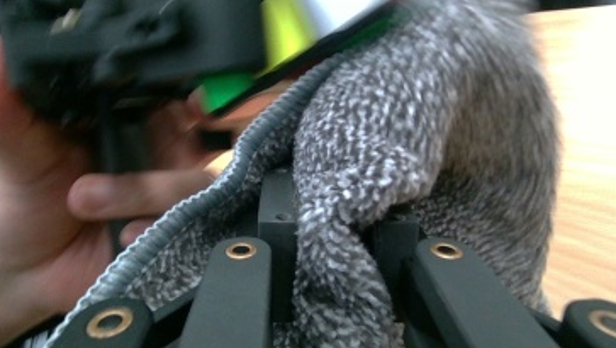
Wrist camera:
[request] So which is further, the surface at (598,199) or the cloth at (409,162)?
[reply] the surface at (598,199)
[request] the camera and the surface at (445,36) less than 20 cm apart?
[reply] yep
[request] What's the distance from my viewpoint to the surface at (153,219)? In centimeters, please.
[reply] 15.5 cm
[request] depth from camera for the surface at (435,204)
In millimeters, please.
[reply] 98 mm
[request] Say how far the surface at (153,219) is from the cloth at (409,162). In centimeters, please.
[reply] 12.0 cm
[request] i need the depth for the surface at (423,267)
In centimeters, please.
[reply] 7.0 cm
